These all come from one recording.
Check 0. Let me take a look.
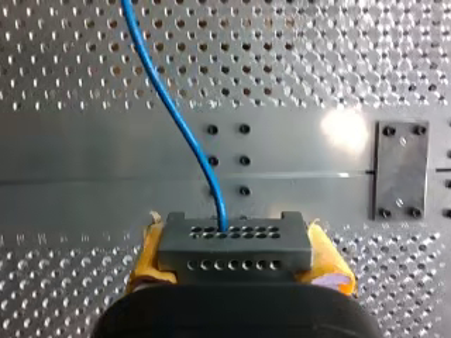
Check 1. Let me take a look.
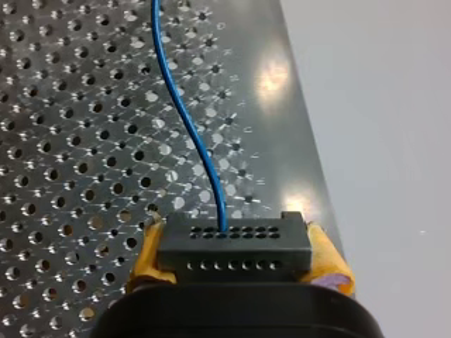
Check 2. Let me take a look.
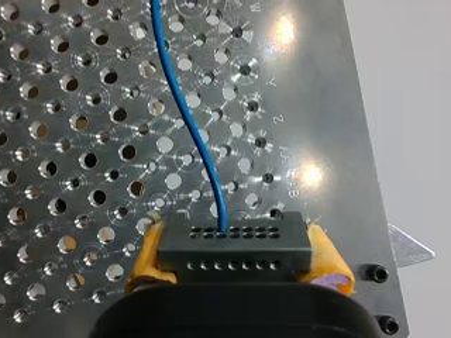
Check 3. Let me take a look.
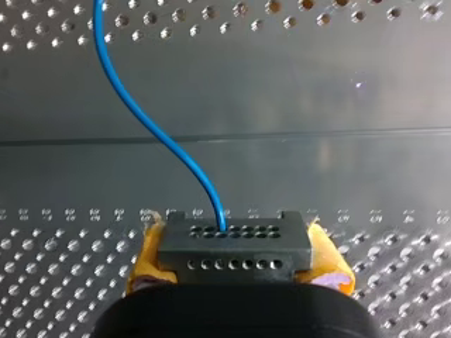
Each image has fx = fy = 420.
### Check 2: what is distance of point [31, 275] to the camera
21.6 cm, roughly.

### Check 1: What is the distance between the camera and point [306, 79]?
That's 33.4 cm.

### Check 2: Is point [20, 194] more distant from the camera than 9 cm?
yes

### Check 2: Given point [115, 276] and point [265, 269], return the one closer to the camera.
Point [265, 269], it seems.

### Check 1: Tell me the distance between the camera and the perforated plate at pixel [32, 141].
That's 29.7 cm.

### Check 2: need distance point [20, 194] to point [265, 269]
My estimate is 16.0 cm.

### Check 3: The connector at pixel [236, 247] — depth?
It's about 10.9 cm away.

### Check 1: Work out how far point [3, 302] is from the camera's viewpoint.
The depth is 28.6 cm.

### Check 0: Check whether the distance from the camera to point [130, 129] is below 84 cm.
yes

